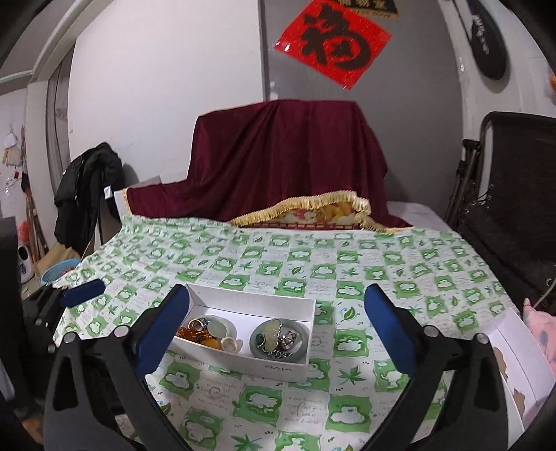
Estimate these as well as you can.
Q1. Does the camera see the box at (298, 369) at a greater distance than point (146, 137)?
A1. No

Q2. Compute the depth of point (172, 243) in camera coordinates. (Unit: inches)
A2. Roughly 19.0in

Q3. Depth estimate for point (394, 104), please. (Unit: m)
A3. Roughly 0.579m

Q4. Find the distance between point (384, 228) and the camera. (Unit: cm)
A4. Roughly 48.3cm

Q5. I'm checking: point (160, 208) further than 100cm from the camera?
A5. No

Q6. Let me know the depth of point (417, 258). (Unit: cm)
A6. Roughly 35.7cm

